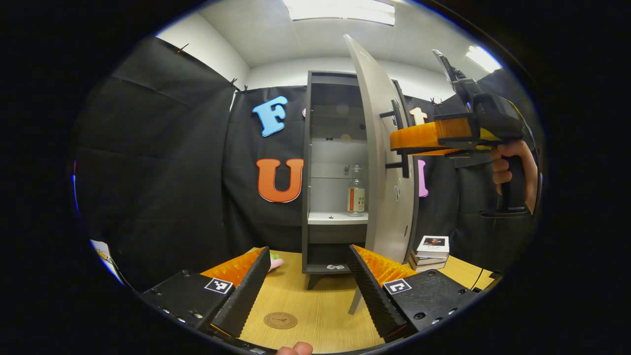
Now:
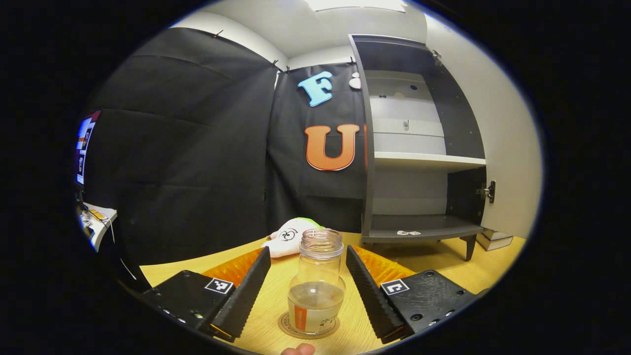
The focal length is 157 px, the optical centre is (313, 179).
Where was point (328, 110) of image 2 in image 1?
[278, 141]
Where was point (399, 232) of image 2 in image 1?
[328, 267]
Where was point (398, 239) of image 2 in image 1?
[328, 272]
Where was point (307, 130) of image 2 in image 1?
[259, 162]
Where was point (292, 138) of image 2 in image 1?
[244, 169]
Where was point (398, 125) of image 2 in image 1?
[339, 169]
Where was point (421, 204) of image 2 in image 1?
[355, 235]
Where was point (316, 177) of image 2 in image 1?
[267, 208]
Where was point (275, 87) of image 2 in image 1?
[230, 111]
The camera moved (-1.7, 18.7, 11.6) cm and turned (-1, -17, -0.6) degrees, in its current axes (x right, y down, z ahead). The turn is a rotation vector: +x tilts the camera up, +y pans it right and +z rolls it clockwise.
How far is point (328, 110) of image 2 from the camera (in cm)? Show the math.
Same point in image 1: (278, 141)
Lens distortion: too large to triangulate
Estimated depth: about 87.4 cm
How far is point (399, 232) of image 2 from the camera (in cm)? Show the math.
Same point in image 1: (328, 267)
Lens distortion: too large to triangulate
Estimated depth: about 31.4 cm
